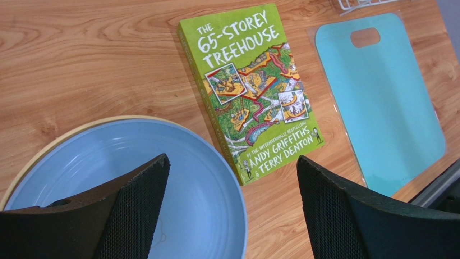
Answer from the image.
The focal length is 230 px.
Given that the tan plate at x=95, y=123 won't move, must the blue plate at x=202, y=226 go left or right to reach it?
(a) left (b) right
a

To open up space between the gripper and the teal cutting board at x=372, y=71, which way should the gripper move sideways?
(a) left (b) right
a

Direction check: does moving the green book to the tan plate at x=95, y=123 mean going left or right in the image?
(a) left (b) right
a

